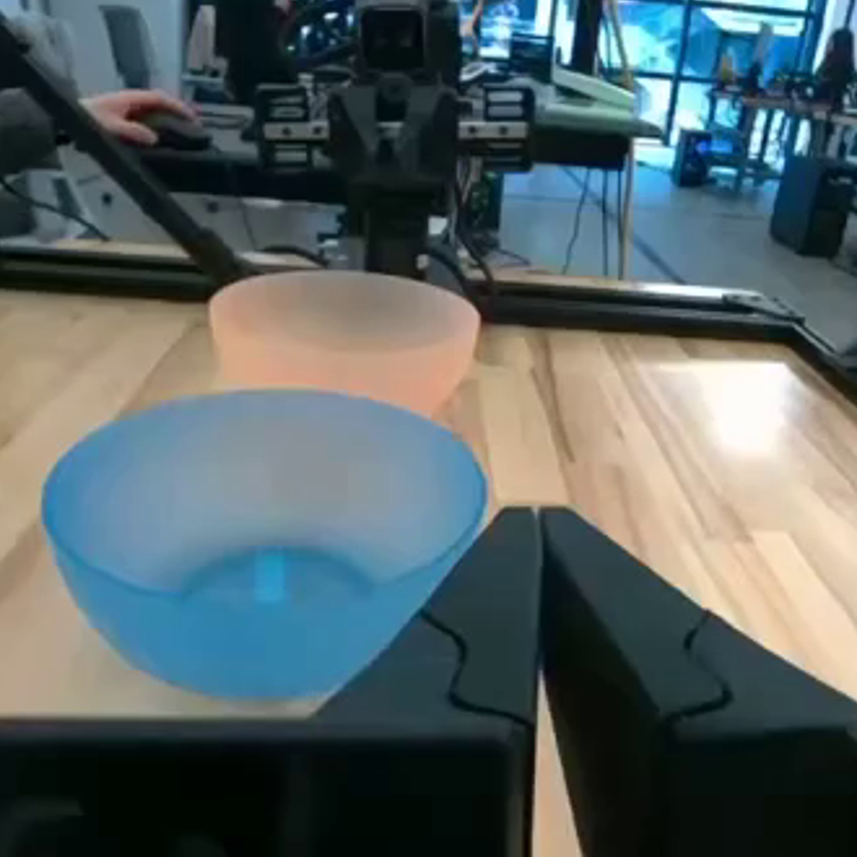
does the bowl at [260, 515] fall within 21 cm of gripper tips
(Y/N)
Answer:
N
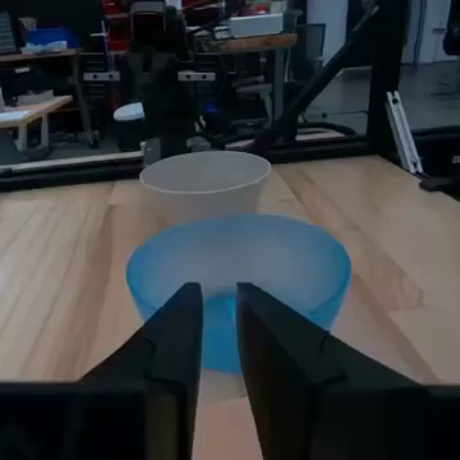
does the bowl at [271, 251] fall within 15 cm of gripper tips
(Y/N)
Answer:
N
